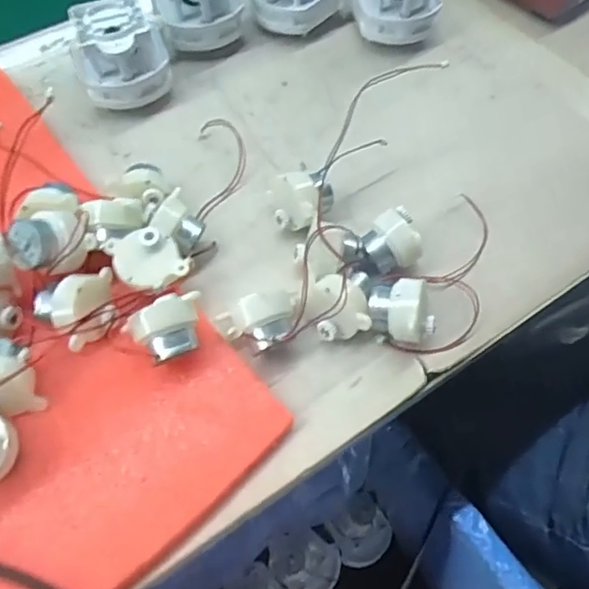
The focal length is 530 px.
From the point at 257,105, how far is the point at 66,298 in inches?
7.29

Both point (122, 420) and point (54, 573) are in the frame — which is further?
point (122, 420)

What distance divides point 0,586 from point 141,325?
11.6 centimetres

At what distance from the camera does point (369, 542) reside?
1.717ft

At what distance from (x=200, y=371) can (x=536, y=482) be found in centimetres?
28.3

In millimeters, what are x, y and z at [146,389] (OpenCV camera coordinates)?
(-70, 45, 253)

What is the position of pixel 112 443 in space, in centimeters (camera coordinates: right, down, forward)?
(-8.2, 6.8, 24.2)

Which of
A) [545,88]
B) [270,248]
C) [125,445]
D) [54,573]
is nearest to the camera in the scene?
[54,573]

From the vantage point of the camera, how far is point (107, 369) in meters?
0.257

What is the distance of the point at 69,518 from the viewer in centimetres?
22.5

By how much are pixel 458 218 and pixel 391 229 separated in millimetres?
54

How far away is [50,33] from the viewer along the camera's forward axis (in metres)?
0.396

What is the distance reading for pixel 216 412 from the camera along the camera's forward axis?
0.819 ft

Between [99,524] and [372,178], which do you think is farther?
[372,178]

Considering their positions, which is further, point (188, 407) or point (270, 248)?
point (270, 248)

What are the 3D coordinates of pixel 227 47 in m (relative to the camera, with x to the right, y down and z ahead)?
(-0.047, -0.175, 0.378)

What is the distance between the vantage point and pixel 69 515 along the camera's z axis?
0.226 metres

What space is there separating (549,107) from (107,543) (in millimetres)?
372

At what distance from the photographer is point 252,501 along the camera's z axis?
0.781 feet

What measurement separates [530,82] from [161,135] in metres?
0.258

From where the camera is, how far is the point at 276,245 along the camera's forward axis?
0.308 m

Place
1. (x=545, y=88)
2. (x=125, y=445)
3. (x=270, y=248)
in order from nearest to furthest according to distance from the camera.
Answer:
1. (x=125, y=445)
2. (x=270, y=248)
3. (x=545, y=88)

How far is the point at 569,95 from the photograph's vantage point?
1.209 feet
